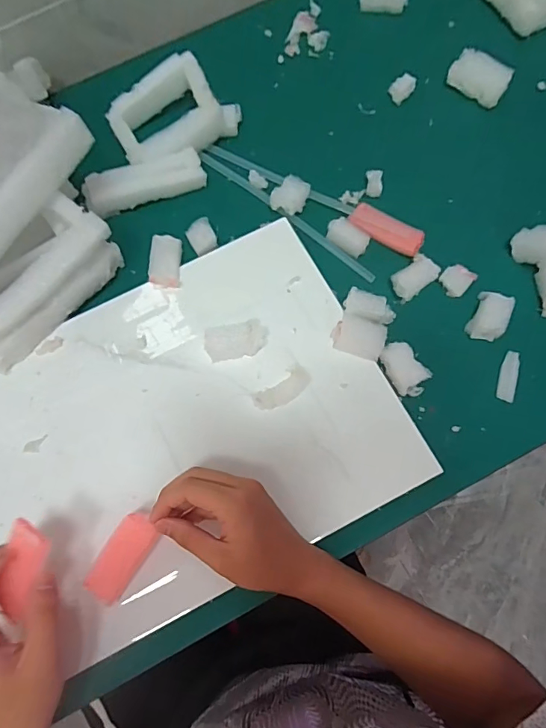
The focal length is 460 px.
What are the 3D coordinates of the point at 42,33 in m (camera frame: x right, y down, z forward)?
(-0.249, -0.347, 0.548)

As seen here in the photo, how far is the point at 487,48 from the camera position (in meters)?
0.569

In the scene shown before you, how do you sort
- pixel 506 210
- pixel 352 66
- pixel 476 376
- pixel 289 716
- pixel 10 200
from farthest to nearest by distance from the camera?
pixel 352 66, pixel 506 210, pixel 476 376, pixel 10 200, pixel 289 716

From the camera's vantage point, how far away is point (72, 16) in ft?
1.862

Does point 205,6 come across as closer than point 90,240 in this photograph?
No

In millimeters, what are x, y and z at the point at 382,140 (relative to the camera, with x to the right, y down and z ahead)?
(117, -233, 539)

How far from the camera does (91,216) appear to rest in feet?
1.387

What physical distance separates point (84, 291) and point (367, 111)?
0.364 metres

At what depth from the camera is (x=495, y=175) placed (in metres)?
0.520

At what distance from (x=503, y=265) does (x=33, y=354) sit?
0.470 m

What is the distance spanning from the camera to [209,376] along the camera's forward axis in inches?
17.03

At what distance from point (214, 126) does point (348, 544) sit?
1.452 feet

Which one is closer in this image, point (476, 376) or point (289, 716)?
point (289, 716)

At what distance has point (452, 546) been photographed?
104.8 centimetres

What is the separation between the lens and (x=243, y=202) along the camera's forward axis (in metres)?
0.504

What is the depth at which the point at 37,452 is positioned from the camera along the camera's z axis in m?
0.404

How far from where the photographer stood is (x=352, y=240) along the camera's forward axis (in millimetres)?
487

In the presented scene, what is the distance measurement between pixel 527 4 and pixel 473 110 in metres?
0.121

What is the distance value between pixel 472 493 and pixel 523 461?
0.152 meters

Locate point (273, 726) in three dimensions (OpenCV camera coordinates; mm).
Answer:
(0, 276, 306)

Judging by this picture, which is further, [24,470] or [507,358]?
[507,358]

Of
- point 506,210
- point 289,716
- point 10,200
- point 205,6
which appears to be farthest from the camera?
point 205,6

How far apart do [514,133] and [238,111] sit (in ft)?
0.975
